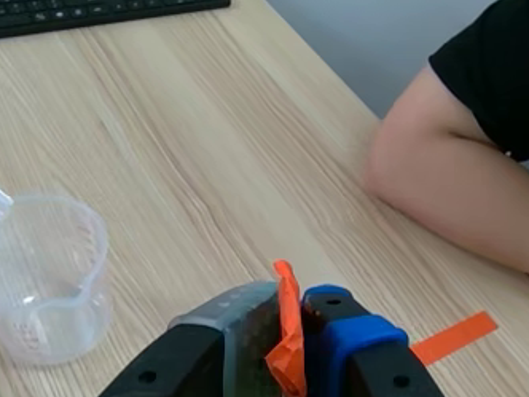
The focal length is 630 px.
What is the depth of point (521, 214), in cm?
50.6
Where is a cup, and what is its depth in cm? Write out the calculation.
Location: (26, 255)
Endpoints: (26, 196), (26, 362)
Span in pixels = 362 − 196 = 166 px
Physical span ≈ 10.8 cm
Depth = focal length × physical span / span in pixels = 630 × 10.8 / 166 = 41.0 cm
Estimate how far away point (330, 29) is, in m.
0.876
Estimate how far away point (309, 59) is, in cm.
69.8
